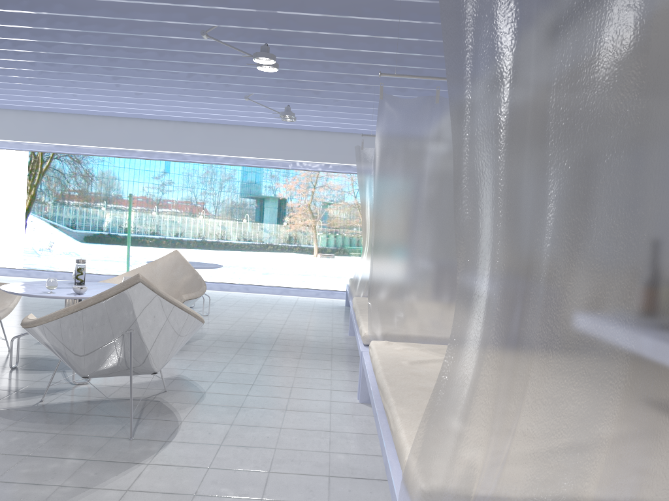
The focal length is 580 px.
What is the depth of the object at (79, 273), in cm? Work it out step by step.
Edges: (79, 258), (79, 285)
Real size ≈ 17.5 cm
Size in the image = 285 - 258 = 27 px
Distance from the camera = focal length × real size / size in the image = 580 × 17.5 / 27 = 375.9 cm
